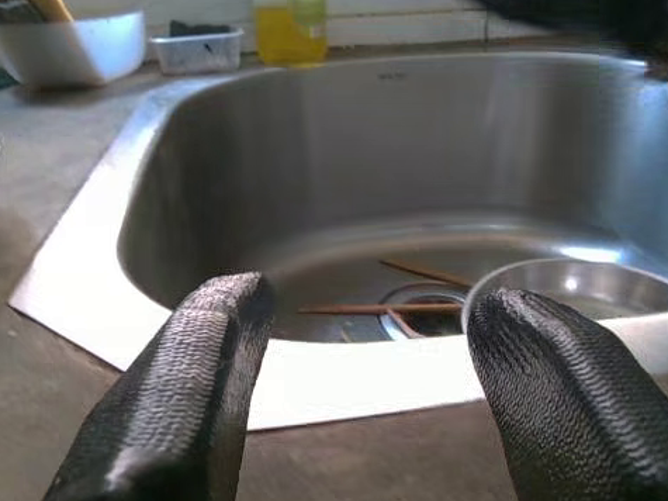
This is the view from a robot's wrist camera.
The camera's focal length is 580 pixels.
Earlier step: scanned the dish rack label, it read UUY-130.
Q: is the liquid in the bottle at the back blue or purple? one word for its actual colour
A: Yellow
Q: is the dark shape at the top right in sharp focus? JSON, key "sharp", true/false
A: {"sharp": false}
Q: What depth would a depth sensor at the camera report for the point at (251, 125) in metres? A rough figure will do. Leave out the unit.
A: 0.52
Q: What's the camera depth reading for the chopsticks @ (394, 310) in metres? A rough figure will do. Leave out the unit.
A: 0.53
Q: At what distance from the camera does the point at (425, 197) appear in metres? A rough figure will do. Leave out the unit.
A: 0.62
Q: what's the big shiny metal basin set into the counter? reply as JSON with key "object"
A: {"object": "sink"}
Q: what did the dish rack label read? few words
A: It read UUY-130
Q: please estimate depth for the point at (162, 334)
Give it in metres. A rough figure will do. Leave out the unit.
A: 0.08
